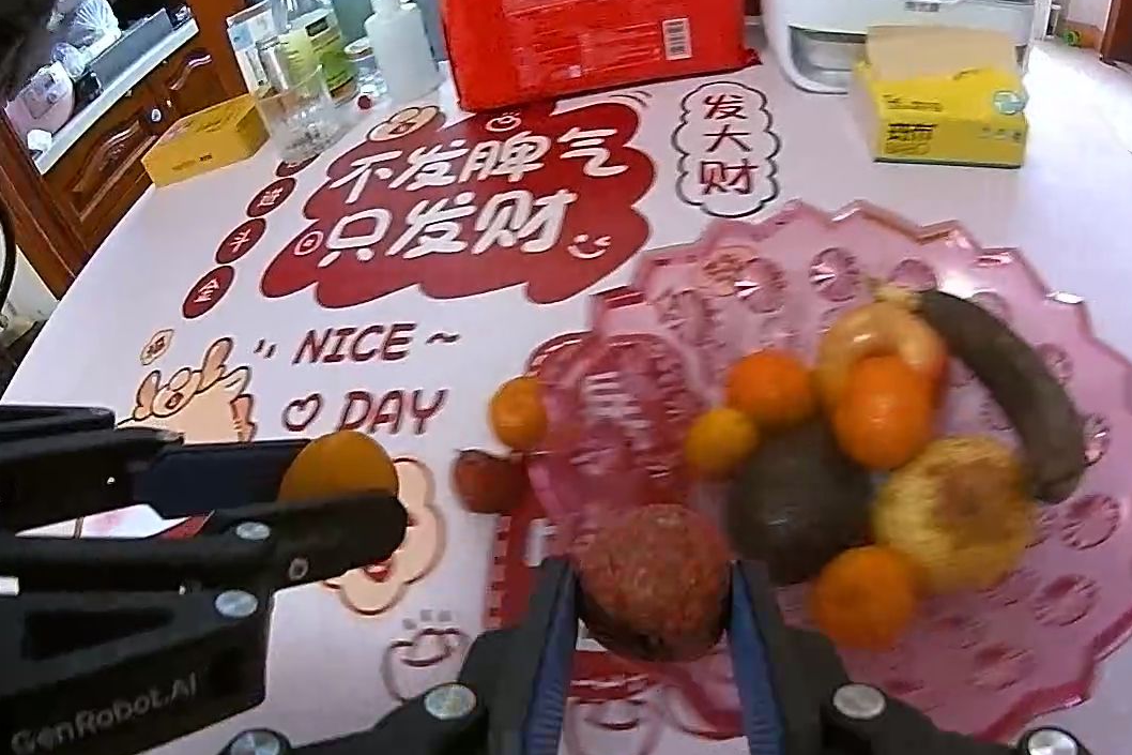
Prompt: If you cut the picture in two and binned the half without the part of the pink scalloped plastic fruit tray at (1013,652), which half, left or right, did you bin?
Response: left

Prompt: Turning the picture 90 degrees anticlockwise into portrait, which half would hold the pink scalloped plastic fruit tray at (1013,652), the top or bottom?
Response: top

